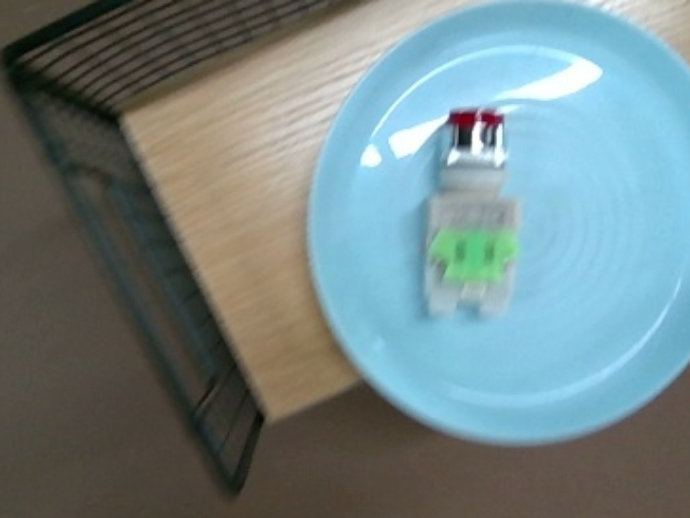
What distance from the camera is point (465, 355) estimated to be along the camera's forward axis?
1.024ft

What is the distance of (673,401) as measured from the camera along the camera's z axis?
0.49m

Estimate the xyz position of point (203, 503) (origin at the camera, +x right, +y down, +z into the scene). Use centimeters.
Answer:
(-9.6, 16.6, 49.0)

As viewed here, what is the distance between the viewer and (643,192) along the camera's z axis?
0.30 m

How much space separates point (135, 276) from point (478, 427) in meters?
0.26

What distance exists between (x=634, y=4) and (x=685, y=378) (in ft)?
0.94

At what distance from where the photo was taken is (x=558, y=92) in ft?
0.99

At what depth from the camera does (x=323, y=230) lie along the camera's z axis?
300 millimetres

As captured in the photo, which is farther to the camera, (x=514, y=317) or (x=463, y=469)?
(x=463, y=469)

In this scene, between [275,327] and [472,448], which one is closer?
[275,327]

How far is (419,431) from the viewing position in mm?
490

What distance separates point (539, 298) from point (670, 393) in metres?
0.24

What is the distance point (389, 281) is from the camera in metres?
0.31

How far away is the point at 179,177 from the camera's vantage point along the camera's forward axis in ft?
1.02

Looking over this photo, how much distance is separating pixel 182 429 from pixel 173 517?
0.06m

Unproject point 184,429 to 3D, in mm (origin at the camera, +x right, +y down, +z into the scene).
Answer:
(-107, 114, 487)

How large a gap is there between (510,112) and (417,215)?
0.183ft

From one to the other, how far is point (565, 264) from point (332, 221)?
10.0 cm

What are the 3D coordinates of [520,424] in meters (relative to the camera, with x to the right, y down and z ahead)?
(0.075, 0.071, 0.307)

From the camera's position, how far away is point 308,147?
1.016ft

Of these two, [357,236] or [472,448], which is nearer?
[357,236]
